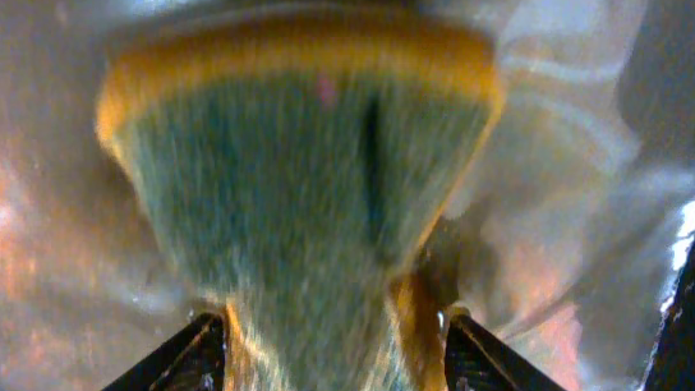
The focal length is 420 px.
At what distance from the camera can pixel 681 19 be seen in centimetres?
7.1

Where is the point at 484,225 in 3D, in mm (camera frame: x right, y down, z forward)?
(30, 6, 91)

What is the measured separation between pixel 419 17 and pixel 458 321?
0.06 meters

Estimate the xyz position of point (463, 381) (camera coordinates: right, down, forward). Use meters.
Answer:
(0.023, 0.037, 0.085)

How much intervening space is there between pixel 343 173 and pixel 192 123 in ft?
0.09

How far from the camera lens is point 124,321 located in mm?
96

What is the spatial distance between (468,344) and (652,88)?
0.193 ft

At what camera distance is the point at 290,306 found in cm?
8.6

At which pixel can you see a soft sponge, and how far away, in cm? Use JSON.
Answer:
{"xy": [299, 147], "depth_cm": 7.0}

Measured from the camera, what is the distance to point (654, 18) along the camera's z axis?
70 mm

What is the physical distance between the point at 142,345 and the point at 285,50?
82 mm

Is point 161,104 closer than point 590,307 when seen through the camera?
Yes

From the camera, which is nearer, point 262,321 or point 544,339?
point 262,321

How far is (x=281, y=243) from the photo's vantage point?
80mm

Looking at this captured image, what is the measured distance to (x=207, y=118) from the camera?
6.8cm

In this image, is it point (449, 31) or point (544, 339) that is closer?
point (449, 31)

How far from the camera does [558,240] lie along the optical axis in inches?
3.71

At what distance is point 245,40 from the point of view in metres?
0.06
